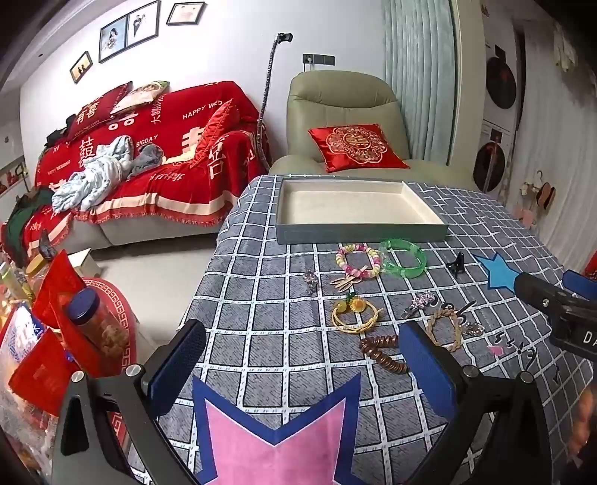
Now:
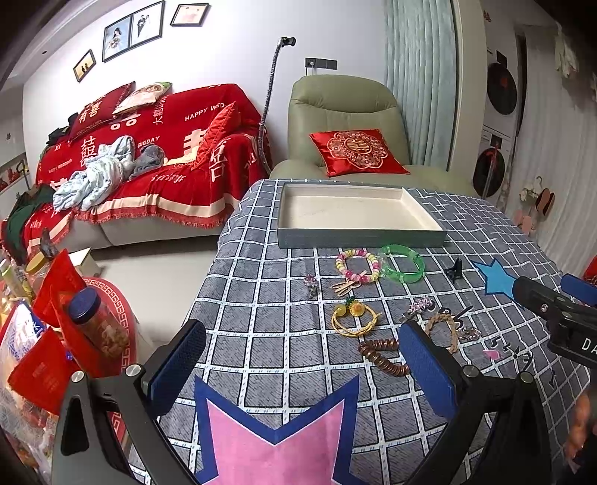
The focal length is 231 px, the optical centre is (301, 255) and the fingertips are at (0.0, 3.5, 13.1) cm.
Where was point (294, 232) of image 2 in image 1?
[293, 228]
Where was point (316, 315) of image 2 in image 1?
[316, 312]
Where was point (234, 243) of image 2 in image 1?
[232, 240]
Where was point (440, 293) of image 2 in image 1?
[442, 287]
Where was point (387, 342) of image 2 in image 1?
[389, 339]
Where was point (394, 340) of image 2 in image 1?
[396, 336]
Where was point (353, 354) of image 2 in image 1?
[354, 352]
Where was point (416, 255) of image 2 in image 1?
[418, 249]
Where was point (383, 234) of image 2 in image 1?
[383, 228]
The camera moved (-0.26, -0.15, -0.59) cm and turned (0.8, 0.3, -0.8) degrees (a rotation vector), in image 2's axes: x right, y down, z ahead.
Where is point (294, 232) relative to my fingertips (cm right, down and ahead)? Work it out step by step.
Same point in image 1: (293, 228)
Lens distortion: small
Corrected for the turn = (293, 228) rotated by (-0.8, -0.3, 0.8) degrees = (292, 231)
Parallax in x = 292 − 294 = -2 px, too small to triangulate
Estimated depth ≈ 33.6 cm
Right of the camera = (x − centre x) × depth ÷ focal length = (294 − 301) × 33.6 ÷ 231 = -1.0 cm
Down from the camera = (y − centre y) × depth ÷ focal length = (232 − 255) × 33.6 ÷ 231 = -3.3 cm
From the fingertips = (right, down, depth) − fingertips = (-1.0, -3.3, 33.6) − (0.0, 3.5, 13.1) = (-1.0, -6.8, 20.5) cm
Is that point where the fingertips would close? no
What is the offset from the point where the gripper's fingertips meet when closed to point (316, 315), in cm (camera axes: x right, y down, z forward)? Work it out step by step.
Same point in image 1: (316, 312)
Lens distortion: small
Corrected for the turn = (316, 312) rotated by (-0.8, -0.3, 0.8) degrees = (314, 316)
Parallax in x = 314 − 316 = -2 px, too small to triangulate
Estimated depth ≈ 25.0 cm
Right of the camera ≈ 1.7 cm
Down from the camera ≈ 6.7 cm
From the fingertips = (right, down, depth) − fingertips = (1.7, 6.7, 25.0) − (0.0, 3.5, 13.1) = (1.7, 3.2, 11.9) cm
Is that point where the fingertips would close? no
